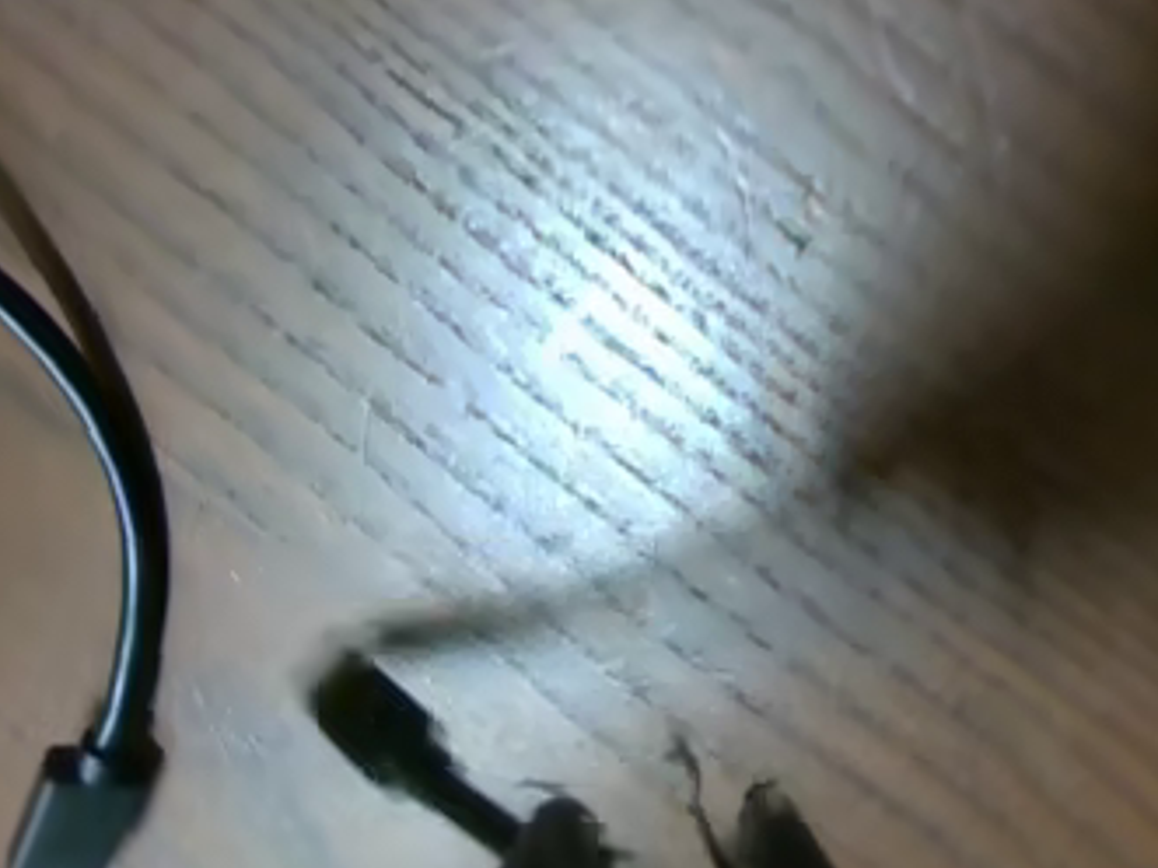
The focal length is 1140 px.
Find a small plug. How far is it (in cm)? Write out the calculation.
Pixel: (75, 827)
Endpoints: (25, 809), (119, 846)
Span in pixels = sqrt((119 - 25)^2 + (846 - 809)^2) = 101 px
Physical span: about 1.6 cm
Distance from the camera = focal length * physical span / span in pixels = 1140 * 1.6 / 101 = 18.1 cm
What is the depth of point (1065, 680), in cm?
11.8
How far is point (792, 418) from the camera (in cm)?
11.3
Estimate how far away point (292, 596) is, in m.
0.148
